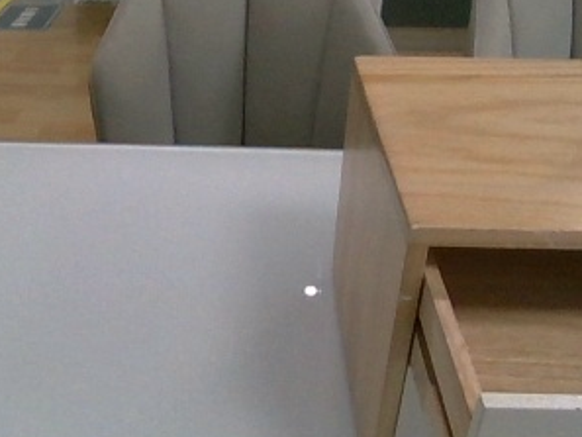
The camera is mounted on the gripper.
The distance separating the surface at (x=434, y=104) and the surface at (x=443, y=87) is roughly 0.039 m.
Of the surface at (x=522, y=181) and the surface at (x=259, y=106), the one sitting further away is the surface at (x=259, y=106).
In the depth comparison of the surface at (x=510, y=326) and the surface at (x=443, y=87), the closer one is the surface at (x=510, y=326).
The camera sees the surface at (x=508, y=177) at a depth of 0.462 m.
